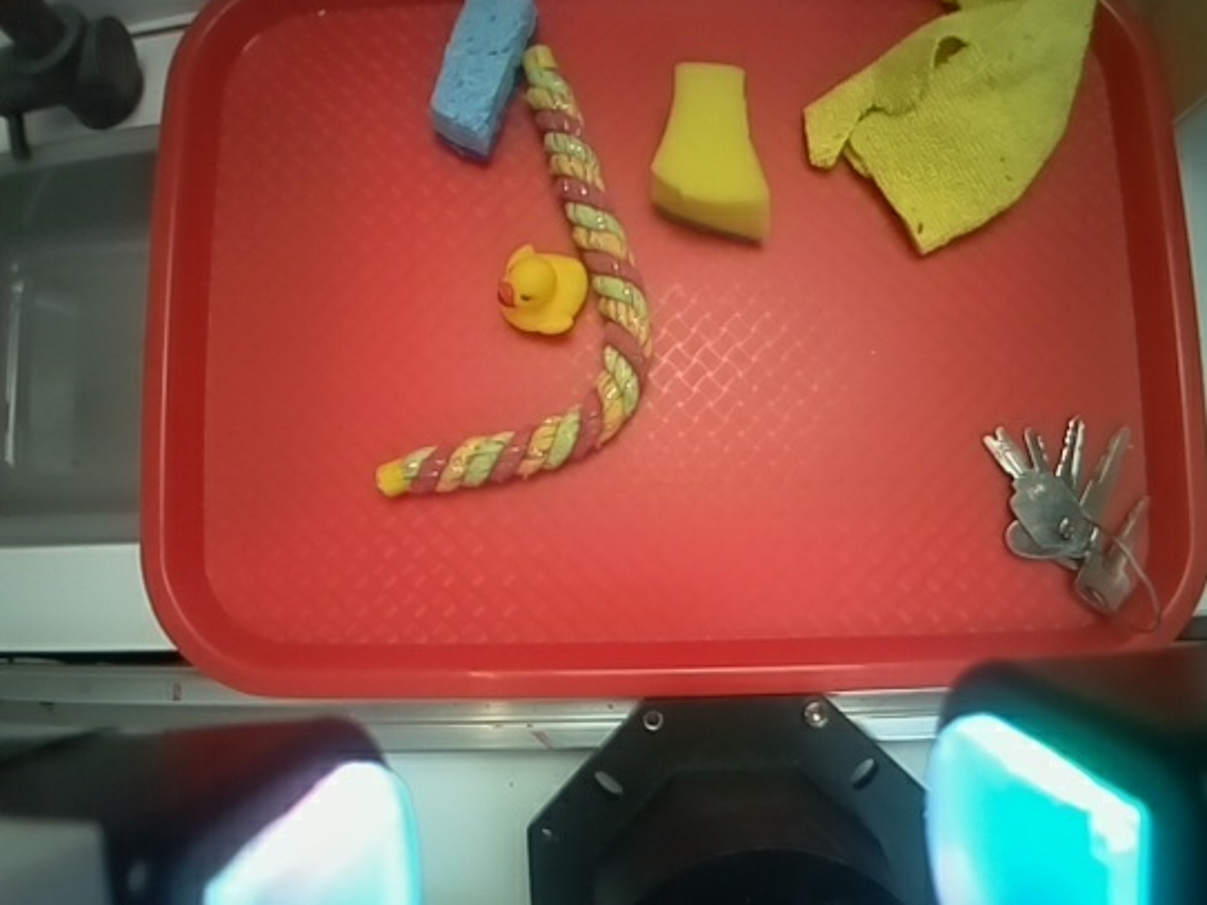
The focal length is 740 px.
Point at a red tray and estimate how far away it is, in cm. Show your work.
Location: (312, 612)
Edges: (150, 331), (1192, 331)
Apparent size = 1192 − 150 = 1042 px
Real size ≈ 40.7 cm
Depth = focal length × real size ÷ apparent size = 740 × 40.7 ÷ 1042 = 28.9 cm
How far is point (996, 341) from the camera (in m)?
0.29
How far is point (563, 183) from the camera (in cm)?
28.2
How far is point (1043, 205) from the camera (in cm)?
29.7
